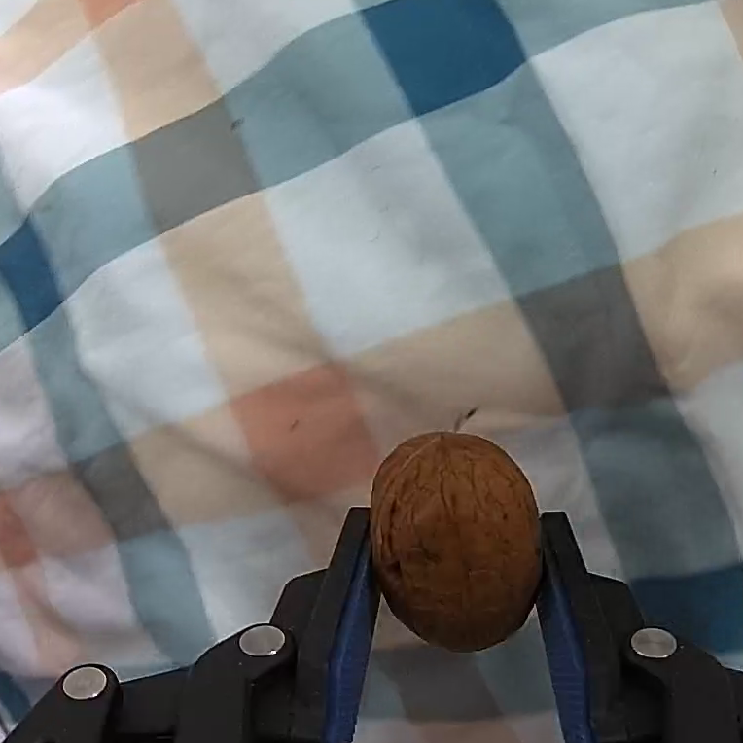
> Could a parallel gripper set to 0.01 m close around the walnut at pixel x=457, y=522?
no
> What's the range from the camera to the walnut at pixel x=457, y=522?
0.097 m
